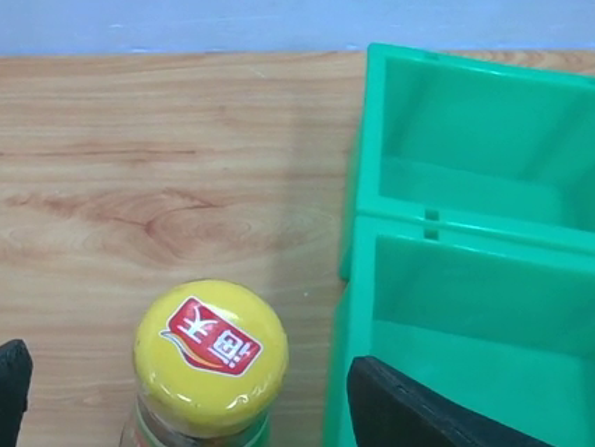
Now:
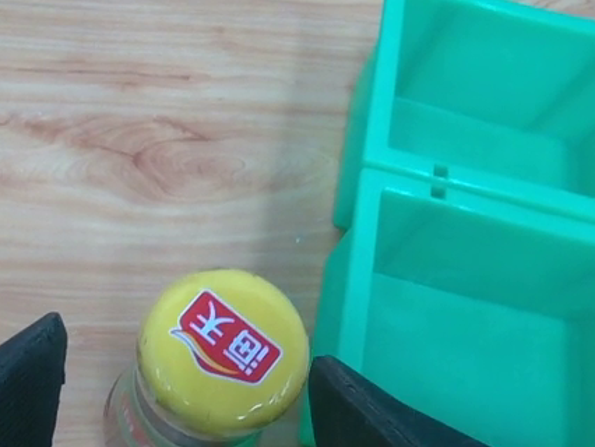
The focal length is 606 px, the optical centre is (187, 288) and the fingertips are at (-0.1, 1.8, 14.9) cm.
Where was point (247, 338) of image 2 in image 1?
[230, 336]
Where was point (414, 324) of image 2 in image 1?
[426, 368]
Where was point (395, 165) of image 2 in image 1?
[387, 211]
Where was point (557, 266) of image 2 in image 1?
[560, 299]
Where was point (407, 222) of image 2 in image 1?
[405, 266]
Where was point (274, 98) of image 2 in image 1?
[275, 165]
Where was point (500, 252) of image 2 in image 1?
[501, 289]
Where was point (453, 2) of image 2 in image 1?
[431, 66]
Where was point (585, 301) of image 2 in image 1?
out of view
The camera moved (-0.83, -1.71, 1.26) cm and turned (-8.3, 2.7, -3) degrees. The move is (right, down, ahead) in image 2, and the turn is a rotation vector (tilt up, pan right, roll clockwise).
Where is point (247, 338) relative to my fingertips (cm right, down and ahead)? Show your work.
Same point in image 1: (230, 336)
Lens distortion: small
Without the rotation = (230, 336) rotated by (8.3, -2.7, 3) degrees = (201, 250)
Shift in y = 250 - 338 = -88 px
Pixels from centre = 250 - 288 = -38 px
Depth = (focal length * move down - pixels from centre * move ahead) / shift = (606 * (-1.71) - (-38) * 1.26) / (-88) = (-1036.26 - (-47.88)) / (-88) = -988.38 / (-88) = 11.2 cm
Right of the camera = (x - centre x) * depth / focal length = (247 - 187) * 11.2 / 606 = 1.1 cm
Down from the camera = (y - centre y) * depth / focal length = (338 - 288) * 11.2 / 606 = 0.9 cm
Offset = (right, down, depth) - fingertips = (1.1, 0.9, 11.2) - (-0.1, 1.8, 14.9) = (1.2, -0.9, -3.7) cm
Would closing now pinch that exact spot? no
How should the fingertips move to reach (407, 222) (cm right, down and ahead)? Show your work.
Same point in image 1: (405, 266)
Lens distortion: small
Without the rotation = (405, 266) rotated by (8.3, -2.7, 3) degrees = (379, 189)
Shift in y = 189 - 222 = -33 px
Pixels from centre = 189 - 288 = -99 px
Depth = (focal length * move down - pixels from centre * move ahead) / shift = (606 * (-1.71) - (-99) * 1.26) / (-33) = (-1036.26 - (-124.74)) / (-33) = -911.52 / (-33) = 27.6 cm
Right of the camera = (x - centre x) * depth / focal length = (407 - 187) * 27.6 / 606 = 10.0 cm
Down from the camera = (y - centre y) * depth / focal length = (222 - 288) * 27.6 / 606 = -3.0 cm
Offset = (right, down, depth) - fingertips = (10.0, -3.0, 27.6) - (-0.1, 1.8, 14.9) = (10.1, -4.8, 12.7) cm
Would closing now pinch that exact spot? no
